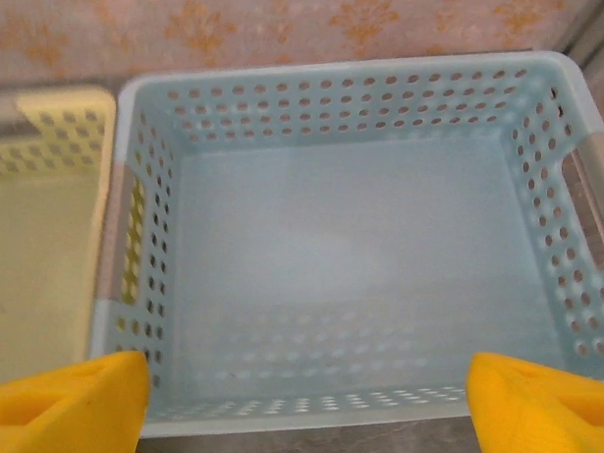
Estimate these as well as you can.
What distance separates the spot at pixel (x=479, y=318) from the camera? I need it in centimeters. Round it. I'd say 27 cm.
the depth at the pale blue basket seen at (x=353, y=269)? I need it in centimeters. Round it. Depth: 28 cm.
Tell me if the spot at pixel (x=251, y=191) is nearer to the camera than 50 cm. yep
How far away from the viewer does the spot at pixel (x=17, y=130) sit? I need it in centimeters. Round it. Depth: 26 cm.
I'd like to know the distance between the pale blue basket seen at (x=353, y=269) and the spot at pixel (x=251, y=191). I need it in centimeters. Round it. About 10 cm, straight-line.
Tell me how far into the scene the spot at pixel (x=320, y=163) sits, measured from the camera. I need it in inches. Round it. Its depth is about 12 in.
